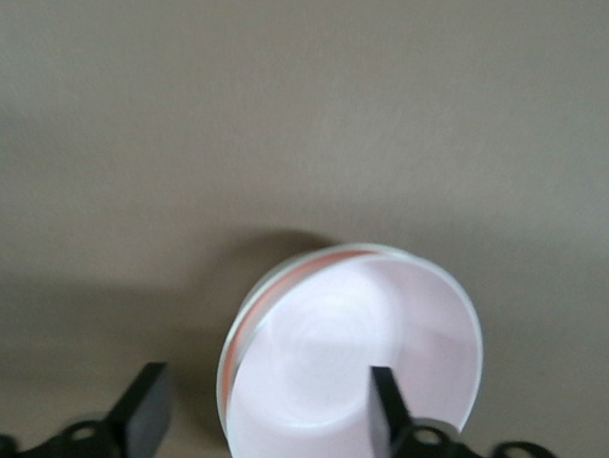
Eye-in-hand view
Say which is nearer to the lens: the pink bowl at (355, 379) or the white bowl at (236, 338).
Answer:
the white bowl
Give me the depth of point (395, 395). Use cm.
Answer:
around 13.6 cm
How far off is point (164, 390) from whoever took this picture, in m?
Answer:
around 0.155 m
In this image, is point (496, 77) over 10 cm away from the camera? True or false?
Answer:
true
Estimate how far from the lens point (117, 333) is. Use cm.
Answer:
around 21.4 cm
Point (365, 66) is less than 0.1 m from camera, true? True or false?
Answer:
false
